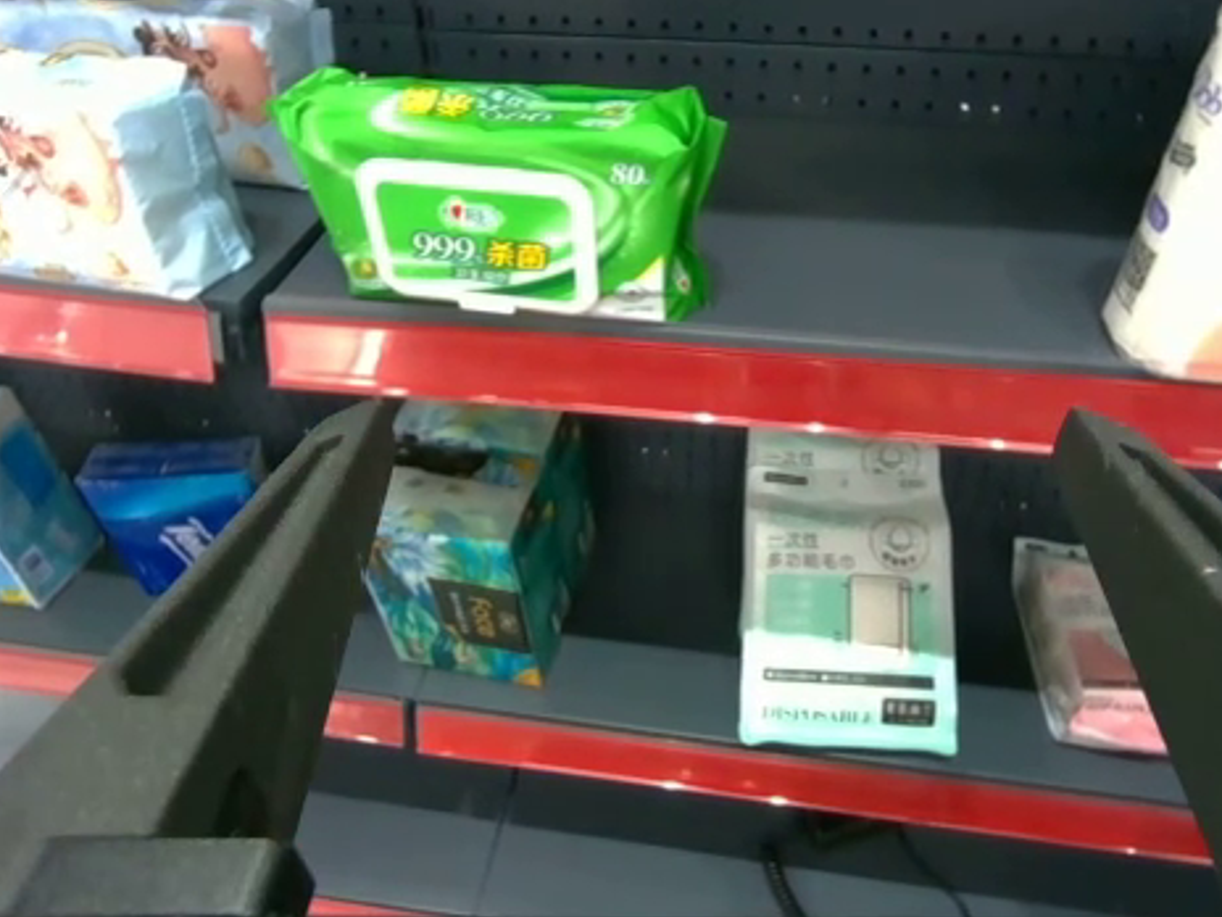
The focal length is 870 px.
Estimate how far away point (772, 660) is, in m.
0.69
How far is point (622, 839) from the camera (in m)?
0.96
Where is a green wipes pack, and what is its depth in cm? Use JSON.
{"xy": [504, 193], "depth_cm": 39.1}
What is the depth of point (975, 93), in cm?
61.3
